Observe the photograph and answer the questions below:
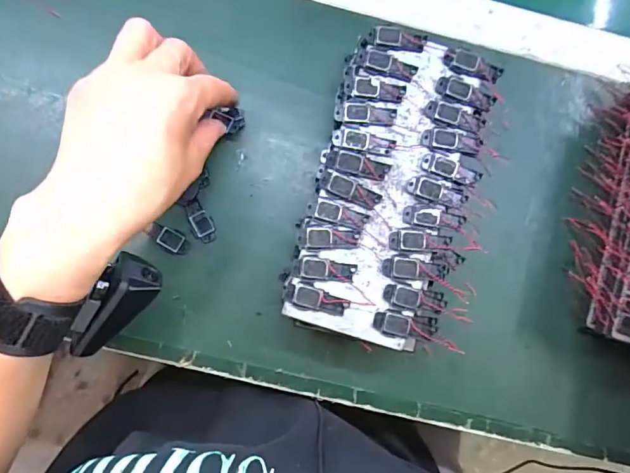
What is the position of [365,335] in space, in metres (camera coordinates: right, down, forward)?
(0.032, 0.062, 0.282)

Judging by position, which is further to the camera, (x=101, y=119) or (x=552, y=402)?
(x=552, y=402)

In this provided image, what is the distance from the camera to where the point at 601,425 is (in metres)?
0.346

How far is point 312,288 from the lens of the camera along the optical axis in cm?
27.8

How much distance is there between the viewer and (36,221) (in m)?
0.228

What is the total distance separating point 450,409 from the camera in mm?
338

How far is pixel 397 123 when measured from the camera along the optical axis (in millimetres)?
294

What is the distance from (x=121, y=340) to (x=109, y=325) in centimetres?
5.1

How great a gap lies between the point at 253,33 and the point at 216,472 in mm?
312

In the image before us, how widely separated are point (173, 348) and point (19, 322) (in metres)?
0.123

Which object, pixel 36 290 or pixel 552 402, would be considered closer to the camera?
pixel 36 290

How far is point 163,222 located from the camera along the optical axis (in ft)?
1.094

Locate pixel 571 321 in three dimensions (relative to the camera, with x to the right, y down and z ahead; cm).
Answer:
(19.8, 6.5, 34.5)

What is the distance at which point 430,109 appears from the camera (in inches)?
11.56

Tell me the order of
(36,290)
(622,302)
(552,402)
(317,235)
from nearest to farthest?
1. (36,290)
2. (317,235)
3. (622,302)
4. (552,402)

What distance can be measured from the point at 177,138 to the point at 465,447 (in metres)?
1.041

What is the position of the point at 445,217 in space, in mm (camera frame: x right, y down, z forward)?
(84, -13, 289)

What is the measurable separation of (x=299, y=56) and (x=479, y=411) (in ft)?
1.020

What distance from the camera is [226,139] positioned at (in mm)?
343

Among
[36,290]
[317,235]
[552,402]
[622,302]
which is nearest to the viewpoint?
[36,290]

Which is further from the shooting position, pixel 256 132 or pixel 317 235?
pixel 256 132

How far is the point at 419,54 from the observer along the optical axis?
0.976 ft

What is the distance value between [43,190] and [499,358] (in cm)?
33.0
